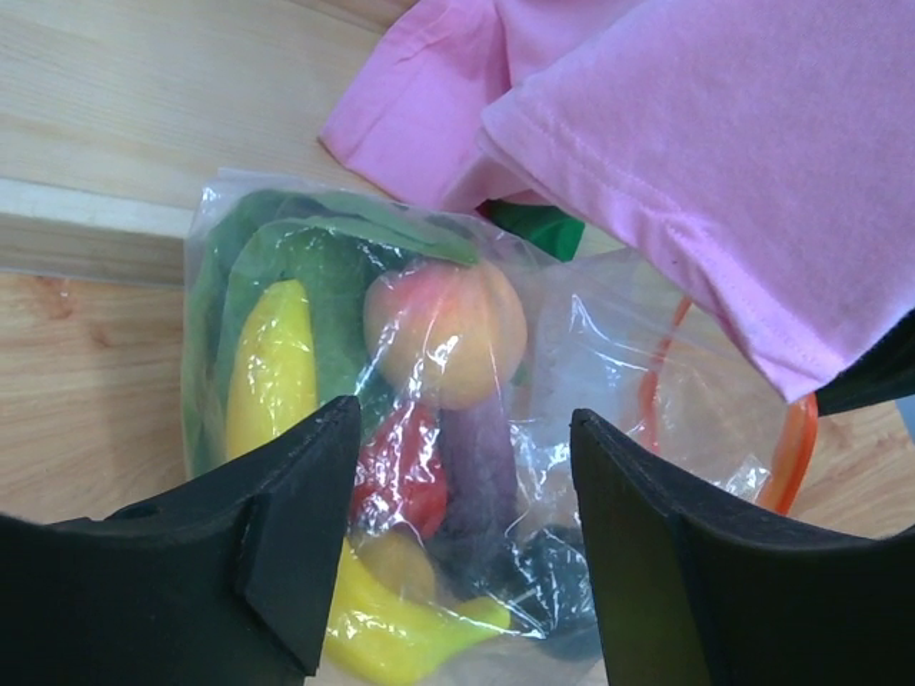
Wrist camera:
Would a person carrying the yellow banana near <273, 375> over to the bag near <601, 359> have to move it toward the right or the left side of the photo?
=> Right
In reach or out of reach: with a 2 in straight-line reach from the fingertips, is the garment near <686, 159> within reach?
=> No
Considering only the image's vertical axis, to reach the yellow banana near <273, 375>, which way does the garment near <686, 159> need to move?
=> Down
